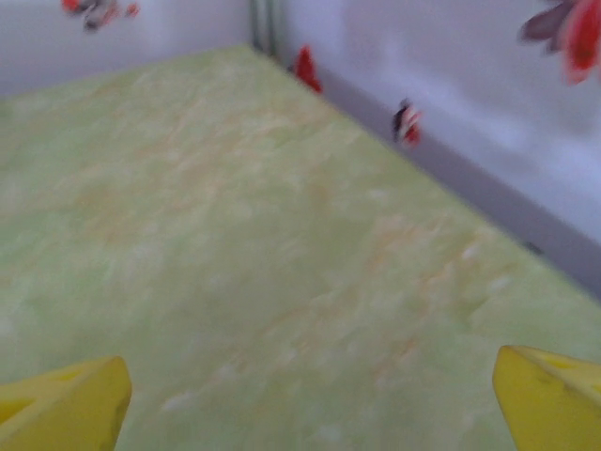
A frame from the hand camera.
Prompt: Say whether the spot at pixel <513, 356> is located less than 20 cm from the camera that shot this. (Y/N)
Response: Y

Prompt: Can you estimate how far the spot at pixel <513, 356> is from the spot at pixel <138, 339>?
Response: 16.6 cm

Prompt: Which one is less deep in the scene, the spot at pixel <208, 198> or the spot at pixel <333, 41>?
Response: the spot at pixel <208, 198>

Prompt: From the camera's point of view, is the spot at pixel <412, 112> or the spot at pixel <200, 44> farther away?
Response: the spot at pixel <200, 44>

